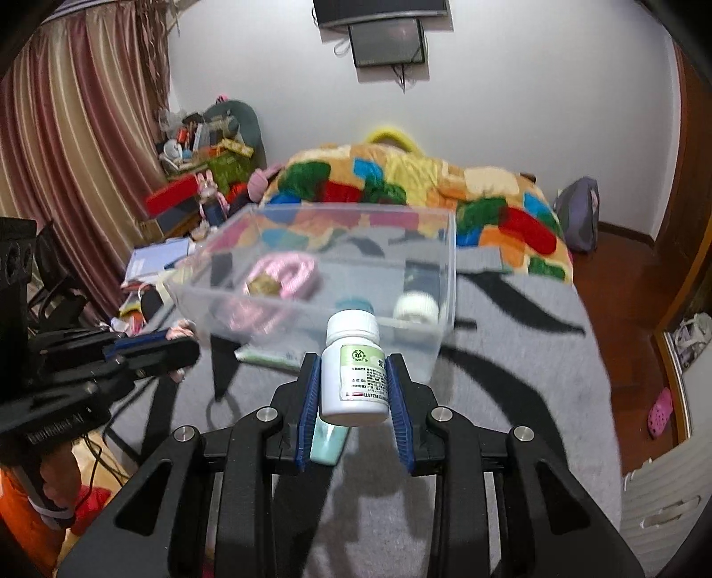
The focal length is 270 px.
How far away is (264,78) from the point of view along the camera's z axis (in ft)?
4.308

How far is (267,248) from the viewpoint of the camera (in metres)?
0.362

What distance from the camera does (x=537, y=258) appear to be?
19.48 inches

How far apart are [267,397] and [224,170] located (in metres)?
1.693

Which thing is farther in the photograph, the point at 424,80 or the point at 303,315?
the point at 424,80

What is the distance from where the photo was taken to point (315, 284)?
12.18 inches

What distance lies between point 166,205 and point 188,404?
3.903 ft

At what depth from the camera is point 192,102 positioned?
57.67 inches

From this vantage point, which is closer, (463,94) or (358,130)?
(463,94)

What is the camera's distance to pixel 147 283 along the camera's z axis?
72.4 centimetres

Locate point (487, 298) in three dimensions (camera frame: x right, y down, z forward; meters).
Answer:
(0.143, 0.003, 0.261)

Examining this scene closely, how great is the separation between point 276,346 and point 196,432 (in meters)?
0.168

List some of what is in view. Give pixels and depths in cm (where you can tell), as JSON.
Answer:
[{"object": "flat green packet", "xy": [267, 356], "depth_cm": 22.6}, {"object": "white pill bottle", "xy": [355, 369], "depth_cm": 10.5}, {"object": "grey blanket", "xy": [512, 400], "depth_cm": 17.4}, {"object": "pink coiled band", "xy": [285, 271]}, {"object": "white-capped jar", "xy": [417, 308], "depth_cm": 21.6}, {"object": "patchwork quilt", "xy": [401, 178], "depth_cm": 78.2}]

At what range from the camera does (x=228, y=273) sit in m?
0.307

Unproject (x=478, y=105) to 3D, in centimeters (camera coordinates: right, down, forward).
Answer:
(72.9, -108.1, 116.0)

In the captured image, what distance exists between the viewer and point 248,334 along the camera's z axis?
237 mm

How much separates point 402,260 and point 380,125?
1.490 metres
